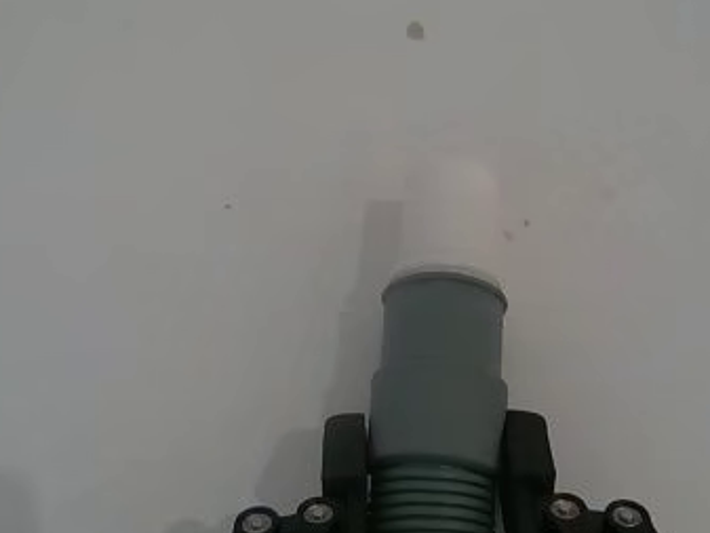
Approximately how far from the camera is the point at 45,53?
0.726 feet

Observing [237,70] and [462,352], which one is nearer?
[462,352]

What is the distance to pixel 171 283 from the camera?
189 millimetres

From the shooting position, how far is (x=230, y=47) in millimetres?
221

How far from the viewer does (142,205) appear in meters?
0.199

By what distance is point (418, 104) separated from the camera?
0.211 metres

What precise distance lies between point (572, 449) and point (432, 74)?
0.334 feet

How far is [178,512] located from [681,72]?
16.4cm

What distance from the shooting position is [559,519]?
0.143 metres

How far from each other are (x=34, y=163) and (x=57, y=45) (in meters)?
0.036

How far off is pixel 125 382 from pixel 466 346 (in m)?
0.073

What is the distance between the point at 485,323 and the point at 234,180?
7.2cm

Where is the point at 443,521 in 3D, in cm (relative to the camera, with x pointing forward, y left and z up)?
(15.2, -1.7, -4.8)

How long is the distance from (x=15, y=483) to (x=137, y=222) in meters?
0.064

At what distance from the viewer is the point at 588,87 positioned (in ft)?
0.699

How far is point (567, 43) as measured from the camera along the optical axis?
8.66 inches

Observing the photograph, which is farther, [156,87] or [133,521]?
[156,87]

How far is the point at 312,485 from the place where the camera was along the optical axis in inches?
6.64

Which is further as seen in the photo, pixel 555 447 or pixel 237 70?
pixel 237 70

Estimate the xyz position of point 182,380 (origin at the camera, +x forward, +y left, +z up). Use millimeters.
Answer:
(178, 37, -25)

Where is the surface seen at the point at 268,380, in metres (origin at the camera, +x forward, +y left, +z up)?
(0.178, 0.018, -0.025)
